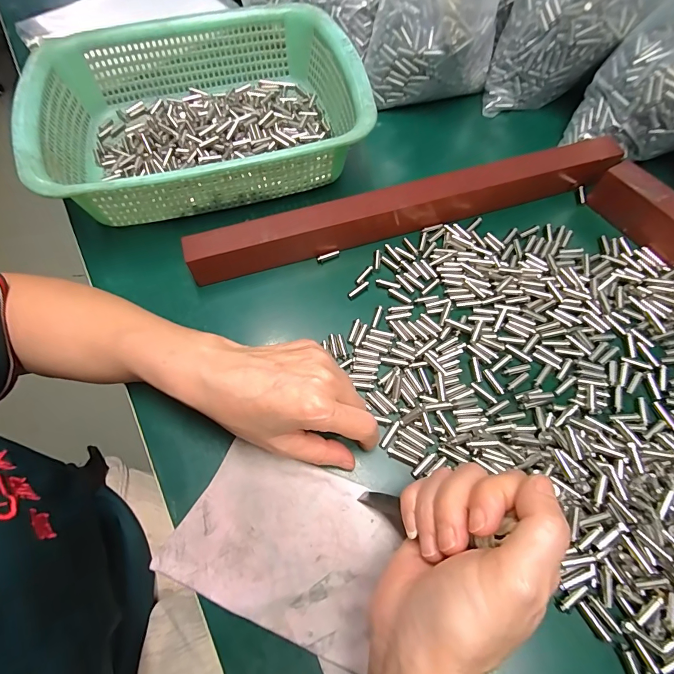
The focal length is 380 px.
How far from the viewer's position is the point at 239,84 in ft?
1.38

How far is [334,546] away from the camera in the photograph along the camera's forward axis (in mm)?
241

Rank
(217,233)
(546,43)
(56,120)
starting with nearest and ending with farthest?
(217,233), (56,120), (546,43)

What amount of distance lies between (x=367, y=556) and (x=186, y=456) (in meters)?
0.14

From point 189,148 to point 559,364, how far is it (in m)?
0.37

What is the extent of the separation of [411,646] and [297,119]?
42.8 cm

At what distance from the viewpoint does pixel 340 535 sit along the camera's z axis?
24.5cm

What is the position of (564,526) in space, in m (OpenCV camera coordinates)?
(0.091, 0.075, 0.159)

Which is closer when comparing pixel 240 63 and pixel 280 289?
pixel 280 289

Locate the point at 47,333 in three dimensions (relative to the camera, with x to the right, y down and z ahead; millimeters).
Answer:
(-199, -3, 247)

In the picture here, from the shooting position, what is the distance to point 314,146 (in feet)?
0.98

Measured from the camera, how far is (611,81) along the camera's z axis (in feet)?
1.14

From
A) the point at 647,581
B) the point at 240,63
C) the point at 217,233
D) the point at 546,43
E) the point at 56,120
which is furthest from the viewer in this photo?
the point at 240,63

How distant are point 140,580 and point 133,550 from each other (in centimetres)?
2.7

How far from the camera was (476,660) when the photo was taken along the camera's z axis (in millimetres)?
151

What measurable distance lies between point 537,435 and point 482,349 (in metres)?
0.07

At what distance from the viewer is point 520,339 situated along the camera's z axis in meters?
0.30

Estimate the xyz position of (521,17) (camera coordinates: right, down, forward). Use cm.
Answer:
(18.6, -32.4, 37.5)

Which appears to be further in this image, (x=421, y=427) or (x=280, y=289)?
(x=280, y=289)

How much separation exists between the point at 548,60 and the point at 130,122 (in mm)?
440

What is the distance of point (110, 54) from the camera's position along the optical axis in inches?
14.13

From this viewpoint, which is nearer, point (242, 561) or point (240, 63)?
point (242, 561)

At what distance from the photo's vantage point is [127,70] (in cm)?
37.7
